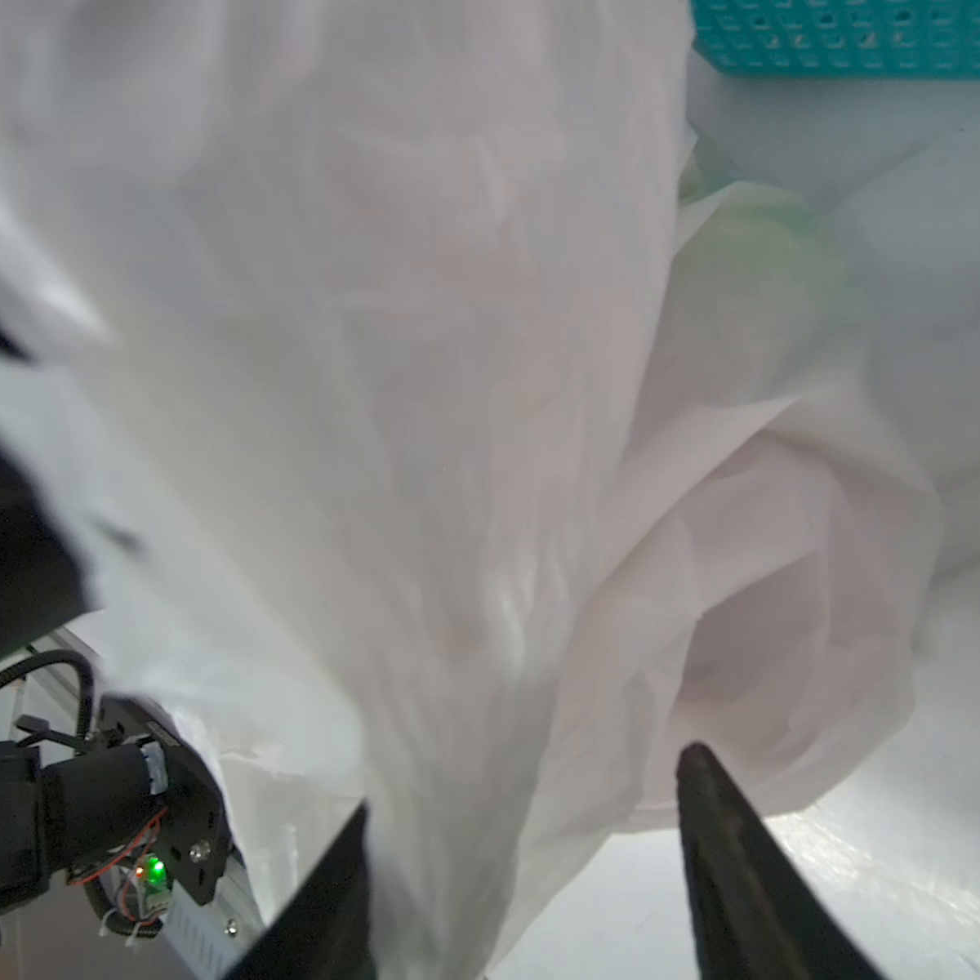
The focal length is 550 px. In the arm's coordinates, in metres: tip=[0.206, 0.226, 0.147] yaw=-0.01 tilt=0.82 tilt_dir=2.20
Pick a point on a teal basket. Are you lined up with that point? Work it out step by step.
Teal basket: pixel (902, 49)
Spot straight below the gripper: (732, 656)
Gap right in the image ≈ 0.071 m
Gap up in the image ≈ 0.183 m
Image right, in the arm's axes = (cos(yaw), sin(yaw)) = (cos(-0.01), sin(-0.01)) = (1.000, -0.010)
Image up, in the arm's axes = (-sin(yaw), cos(yaw)) = (0.010, 1.000)
Move = gap right * image right + gap up * image up = 0.071 * (1.000, -0.010) + 0.183 * (0.010, 1.000) = (0.073, 0.182) m
Goal = tip + move = (0.206, 0.226) + (0.073, 0.182) = (0.279, 0.408) m
Distance to move = sqrt(0.073^2 + 0.182^2) = 0.196 m
Lined up (within 0.02 m)? 0.196 >= 0.02, so no
